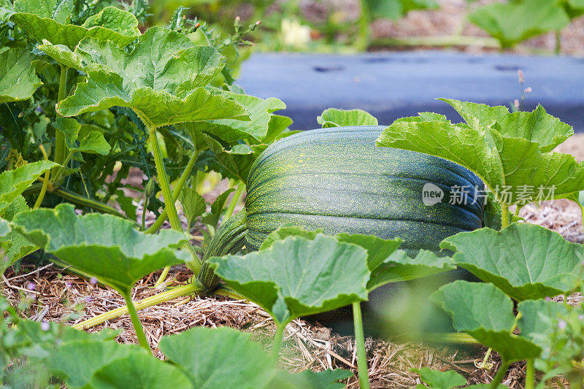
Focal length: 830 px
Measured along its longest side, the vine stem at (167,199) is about 0.3m.
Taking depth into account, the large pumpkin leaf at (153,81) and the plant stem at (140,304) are 0.4m apart.
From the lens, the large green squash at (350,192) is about 1.4m away.
